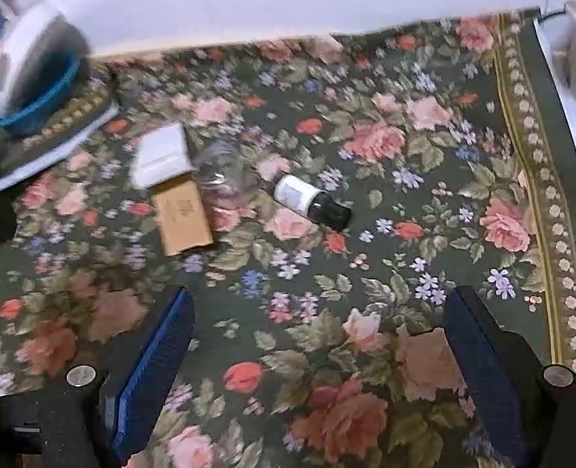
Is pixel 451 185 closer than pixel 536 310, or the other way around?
pixel 536 310

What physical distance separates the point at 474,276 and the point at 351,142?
0.605 feet

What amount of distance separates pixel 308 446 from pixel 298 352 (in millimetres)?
70

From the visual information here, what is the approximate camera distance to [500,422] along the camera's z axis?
71 millimetres

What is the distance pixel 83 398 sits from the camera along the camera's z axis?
0.072 metres

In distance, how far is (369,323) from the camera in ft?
0.950

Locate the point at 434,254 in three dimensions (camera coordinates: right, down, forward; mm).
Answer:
(117, 18, 312)

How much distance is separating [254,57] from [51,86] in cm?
31.5

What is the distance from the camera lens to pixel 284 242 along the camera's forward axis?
0.343 m

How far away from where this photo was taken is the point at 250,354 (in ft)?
0.949

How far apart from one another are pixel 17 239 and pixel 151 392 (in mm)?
417

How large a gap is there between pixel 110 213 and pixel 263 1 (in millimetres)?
308

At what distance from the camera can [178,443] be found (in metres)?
0.256

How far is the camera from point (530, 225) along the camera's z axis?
12.16 inches

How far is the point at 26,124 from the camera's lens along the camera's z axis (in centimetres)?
46.4

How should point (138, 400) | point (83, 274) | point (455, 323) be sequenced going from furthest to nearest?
point (83, 274) > point (455, 323) > point (138, 400)

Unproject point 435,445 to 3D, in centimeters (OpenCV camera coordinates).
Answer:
(9.2, 14.2, 22.9)

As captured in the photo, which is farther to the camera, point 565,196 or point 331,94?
point 331,94

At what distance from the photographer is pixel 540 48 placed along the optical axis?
0.314 metres

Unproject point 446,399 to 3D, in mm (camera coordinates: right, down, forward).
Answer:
(104, 115, 246)

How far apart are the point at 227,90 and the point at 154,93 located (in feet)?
0.358

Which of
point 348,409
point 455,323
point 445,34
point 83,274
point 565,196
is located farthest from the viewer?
point 445,34

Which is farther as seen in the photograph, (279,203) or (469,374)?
(279,203)
